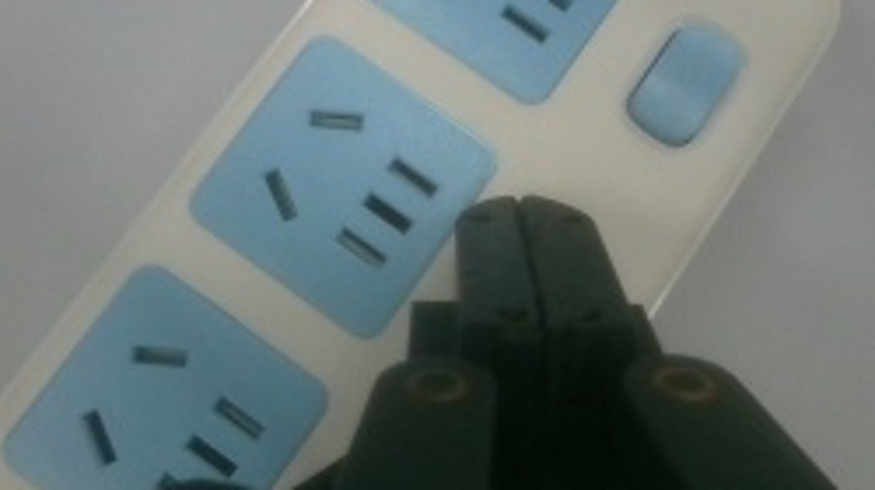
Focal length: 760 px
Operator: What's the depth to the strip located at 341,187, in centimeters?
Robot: approximately 10.9 centimeters
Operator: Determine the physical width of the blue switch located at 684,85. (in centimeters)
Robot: approximately 1.1 centimeters
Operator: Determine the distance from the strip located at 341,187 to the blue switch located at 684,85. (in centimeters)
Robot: approximately 5.1 centimeters
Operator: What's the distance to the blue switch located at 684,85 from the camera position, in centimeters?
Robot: approximately 10.8 centimeters
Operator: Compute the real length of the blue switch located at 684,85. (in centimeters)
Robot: approximately 1.9 centimeters
